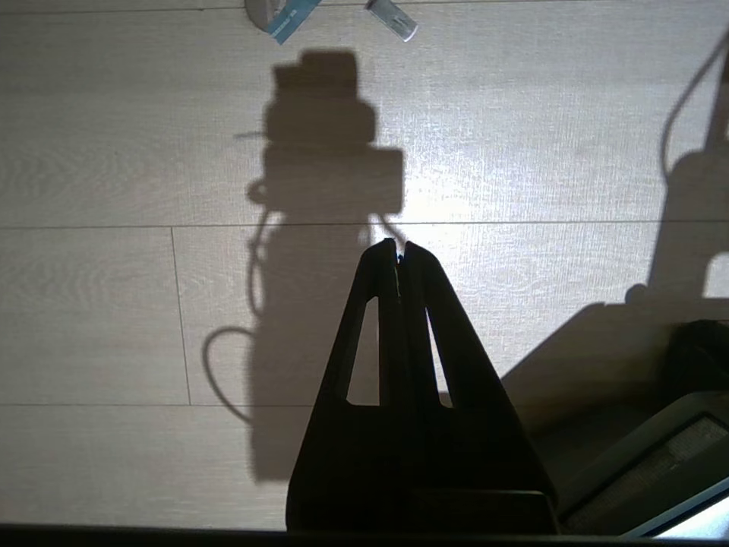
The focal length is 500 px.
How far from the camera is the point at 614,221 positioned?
0.488 meters

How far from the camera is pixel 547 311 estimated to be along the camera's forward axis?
51.0 cm

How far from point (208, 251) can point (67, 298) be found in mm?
161

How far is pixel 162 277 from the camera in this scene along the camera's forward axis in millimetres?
505

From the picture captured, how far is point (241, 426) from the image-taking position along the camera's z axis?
0.544m

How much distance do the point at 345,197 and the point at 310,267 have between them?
0.078 metres

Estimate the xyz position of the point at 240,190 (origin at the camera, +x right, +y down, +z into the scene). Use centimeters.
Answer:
(-12.1, -8.1, 48.3)

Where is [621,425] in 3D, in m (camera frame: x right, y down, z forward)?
(0.264, 0.156, 0.515)

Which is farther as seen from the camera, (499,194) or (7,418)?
(7,418)

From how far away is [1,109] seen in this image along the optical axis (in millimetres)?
466

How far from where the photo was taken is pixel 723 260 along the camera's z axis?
19.53 inches

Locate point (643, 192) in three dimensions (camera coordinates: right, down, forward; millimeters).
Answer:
(266, -77, 481)

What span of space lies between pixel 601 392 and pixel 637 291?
0.113 metres

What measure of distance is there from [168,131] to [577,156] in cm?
38.6

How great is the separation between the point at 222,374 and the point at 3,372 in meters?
0.245

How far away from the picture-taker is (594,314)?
1.674 feet

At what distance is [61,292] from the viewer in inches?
20.08

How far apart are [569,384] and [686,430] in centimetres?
20.5

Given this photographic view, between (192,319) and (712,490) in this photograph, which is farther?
(192,319)

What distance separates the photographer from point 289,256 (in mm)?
498

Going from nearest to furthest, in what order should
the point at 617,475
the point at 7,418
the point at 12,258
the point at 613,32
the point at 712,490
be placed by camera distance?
the point at 712,490, the point at 617,475, the point at 613,32, the point at 12,258, the point at 7,418

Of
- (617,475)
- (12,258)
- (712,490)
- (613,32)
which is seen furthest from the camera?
(12,258)
